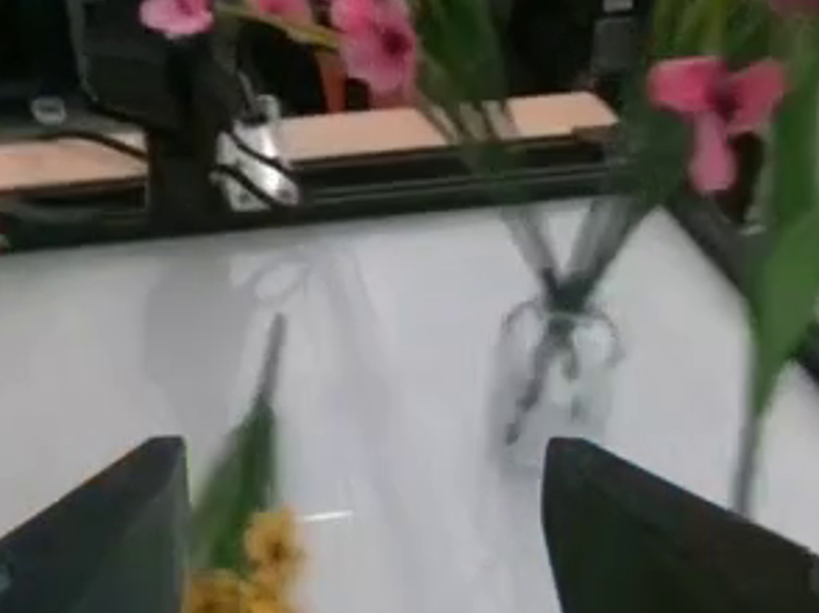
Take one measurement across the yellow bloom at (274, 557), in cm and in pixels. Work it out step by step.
Actual span ≈ 3.2 cm
Edge pixels: (274, 511), (274, 586)
Apparent span = 586 - 511 = 75 px
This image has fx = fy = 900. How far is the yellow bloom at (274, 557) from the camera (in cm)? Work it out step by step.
Depth = focal length * actual span / apparent span = 900 * 3.2 / 75 = 38.4 cm
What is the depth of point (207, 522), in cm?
44.0
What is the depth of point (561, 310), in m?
0.442
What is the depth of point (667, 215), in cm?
67.1
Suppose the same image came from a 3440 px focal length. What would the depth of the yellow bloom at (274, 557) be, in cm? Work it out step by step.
Depth = focal length * actual span / apparent span = 3440 * 3.2 / 75 = 146.8 cm
